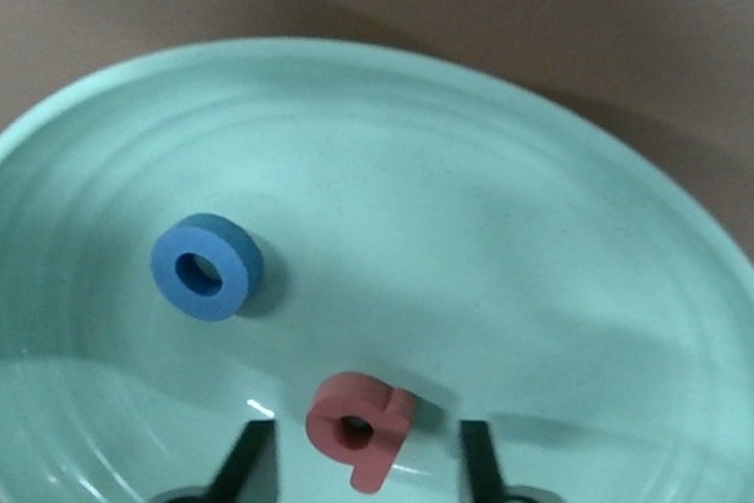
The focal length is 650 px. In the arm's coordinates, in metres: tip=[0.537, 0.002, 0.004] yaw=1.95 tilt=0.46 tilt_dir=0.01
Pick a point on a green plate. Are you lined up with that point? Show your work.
Green plate: pixel (668, 305)
Where the gripper would land: (365, 454)
Gap right in the picture ≈ 0.065 m
Gap up in the picture ≈ 0.053 m
Picture right, in the arm's axes = (cos(yaw), sin(yaw)) = (cos(1.95), sin(1.95)) = (-0.370, 0.929)
Picture up, in the arm's axes = (-sin(yaw), cos(yaw)) = (-0.929, -0.370)
Move = gap right × picture right + gap up × picture up = 0.065 × (-0.370, 0.929) + 0.053 × (-0.929, -0.370) = (-0.073, 0.041) m
New position = tip + move = (0.537, 0.002) + (-0.073, 0.041) = (0.464, 0.043) m
Length of the move = √((-0.073)² + 0.041²) = 0.084 m
Lined up (within 0.02 m)? 0.084 ≥ 0.02, so no
